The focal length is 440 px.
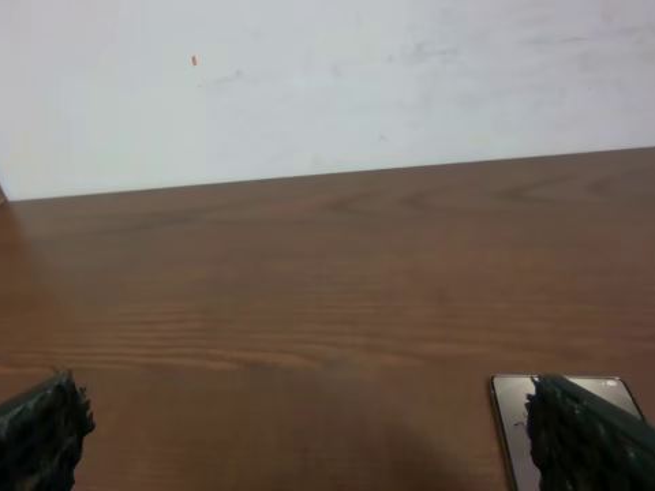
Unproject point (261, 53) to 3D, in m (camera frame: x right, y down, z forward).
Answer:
(-0.081, -0.233, 0.533)

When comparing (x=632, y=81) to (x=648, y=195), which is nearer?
(x=648, y=195)

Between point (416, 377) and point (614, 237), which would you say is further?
point (614, 237)

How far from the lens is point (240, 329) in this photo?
1.169 ft

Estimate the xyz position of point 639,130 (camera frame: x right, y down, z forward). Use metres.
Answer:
(0.386, -0.143, 0.574)

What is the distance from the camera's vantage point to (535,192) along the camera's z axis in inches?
19.91

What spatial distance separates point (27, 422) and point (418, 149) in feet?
1.864

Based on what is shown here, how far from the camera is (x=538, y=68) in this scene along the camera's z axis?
538 mm

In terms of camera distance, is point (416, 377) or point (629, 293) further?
point (629, 293)

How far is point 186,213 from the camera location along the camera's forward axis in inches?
21.53

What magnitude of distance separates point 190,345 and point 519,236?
31.6 cm

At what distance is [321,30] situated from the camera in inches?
20.46

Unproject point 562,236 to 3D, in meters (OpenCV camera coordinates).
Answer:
(0.219, -0.008, 0.428)

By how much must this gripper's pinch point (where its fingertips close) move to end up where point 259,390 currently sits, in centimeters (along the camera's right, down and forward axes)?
(-3.9, 6.6, 20.7)

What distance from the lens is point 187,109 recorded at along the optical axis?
1.866 ft

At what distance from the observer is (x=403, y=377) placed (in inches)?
11.93

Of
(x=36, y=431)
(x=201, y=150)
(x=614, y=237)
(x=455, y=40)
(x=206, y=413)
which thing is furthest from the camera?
(x=201, y=150)

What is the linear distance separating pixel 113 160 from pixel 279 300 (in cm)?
38.3

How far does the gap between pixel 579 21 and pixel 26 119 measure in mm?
702

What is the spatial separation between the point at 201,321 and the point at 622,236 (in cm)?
38.5

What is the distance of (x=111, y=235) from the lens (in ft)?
1.691

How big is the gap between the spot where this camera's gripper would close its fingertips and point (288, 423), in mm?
200

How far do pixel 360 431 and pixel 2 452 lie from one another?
231 mm

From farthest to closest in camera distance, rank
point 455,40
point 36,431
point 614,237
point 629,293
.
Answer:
point 455,40 → point 614,237 → point 629,293 → point 36,431

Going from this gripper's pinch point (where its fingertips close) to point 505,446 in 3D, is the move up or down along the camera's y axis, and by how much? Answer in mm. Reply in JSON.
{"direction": "down", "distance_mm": 79}

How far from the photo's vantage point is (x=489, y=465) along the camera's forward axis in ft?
0.807

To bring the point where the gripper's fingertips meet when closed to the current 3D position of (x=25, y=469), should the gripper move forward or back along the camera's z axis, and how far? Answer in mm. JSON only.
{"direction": "back", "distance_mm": 24}
